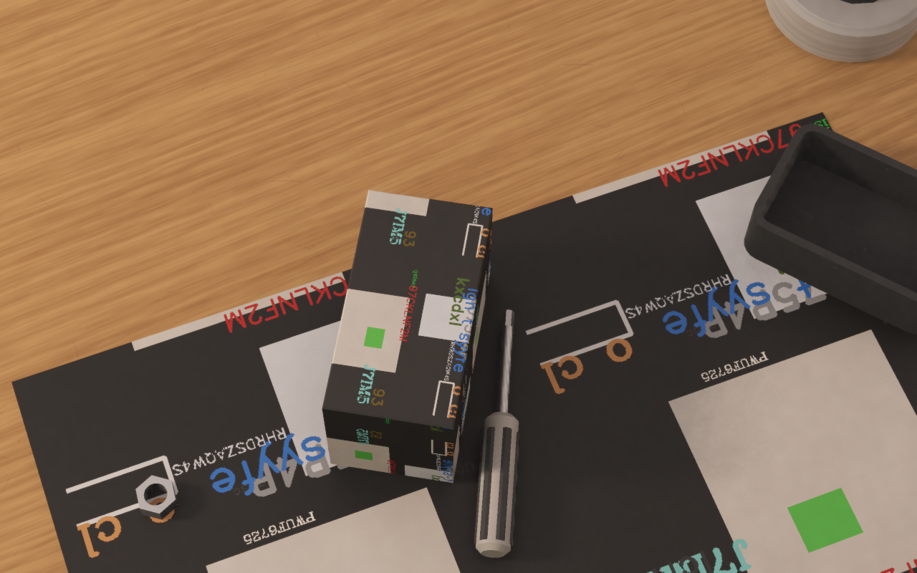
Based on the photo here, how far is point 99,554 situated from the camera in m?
0.981

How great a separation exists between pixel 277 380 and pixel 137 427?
8.0 centimetres

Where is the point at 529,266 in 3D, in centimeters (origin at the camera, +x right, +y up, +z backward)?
(4.0, 1.2, -105.8)

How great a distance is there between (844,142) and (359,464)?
0.329 meters

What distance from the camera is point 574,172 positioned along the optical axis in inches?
42.77

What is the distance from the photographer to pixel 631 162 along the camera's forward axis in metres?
1.089

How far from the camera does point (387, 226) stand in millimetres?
980

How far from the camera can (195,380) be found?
1026 millimetres

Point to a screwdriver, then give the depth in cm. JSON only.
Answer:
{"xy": [498, 463], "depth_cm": 98.4}

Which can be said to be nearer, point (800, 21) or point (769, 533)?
point (769, 533)

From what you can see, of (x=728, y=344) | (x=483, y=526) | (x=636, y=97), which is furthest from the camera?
(x=636, y=97)

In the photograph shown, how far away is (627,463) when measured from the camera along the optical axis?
1005 millimetres

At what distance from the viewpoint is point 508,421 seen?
99.6 centimetres

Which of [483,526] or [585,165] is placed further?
[585,165]

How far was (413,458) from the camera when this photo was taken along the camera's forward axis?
0.975m

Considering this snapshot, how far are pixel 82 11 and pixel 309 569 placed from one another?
383 millimetres

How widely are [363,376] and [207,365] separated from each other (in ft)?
0.415

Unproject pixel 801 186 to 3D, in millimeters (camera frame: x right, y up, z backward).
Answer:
(198, 58, -1078)
